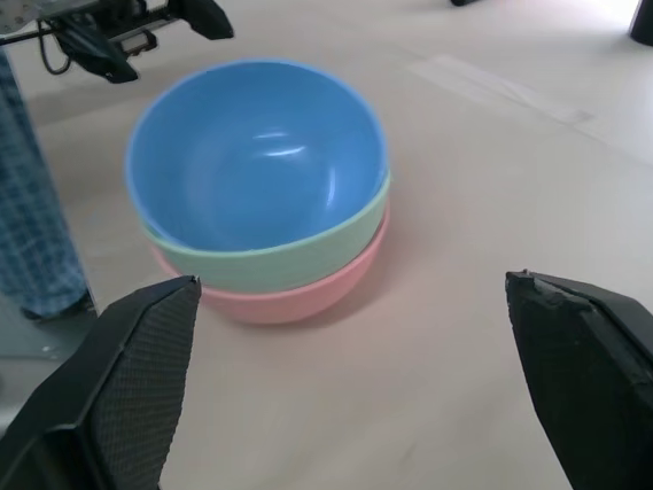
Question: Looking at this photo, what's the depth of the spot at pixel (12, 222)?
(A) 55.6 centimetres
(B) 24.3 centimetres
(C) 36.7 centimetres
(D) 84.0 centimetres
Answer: (D)

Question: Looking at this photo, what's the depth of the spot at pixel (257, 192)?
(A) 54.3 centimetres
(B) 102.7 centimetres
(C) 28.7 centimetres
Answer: (C)

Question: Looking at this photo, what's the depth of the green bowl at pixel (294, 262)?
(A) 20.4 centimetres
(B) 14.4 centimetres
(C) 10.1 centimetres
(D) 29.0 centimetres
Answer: (A)

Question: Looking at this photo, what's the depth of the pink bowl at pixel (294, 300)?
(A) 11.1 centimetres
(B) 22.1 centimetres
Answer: (B)

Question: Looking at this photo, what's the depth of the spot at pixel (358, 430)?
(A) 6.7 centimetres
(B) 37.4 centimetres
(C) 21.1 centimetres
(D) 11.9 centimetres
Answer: (C)

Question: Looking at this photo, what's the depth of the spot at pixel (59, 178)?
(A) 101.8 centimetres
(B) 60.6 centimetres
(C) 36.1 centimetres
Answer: (C)

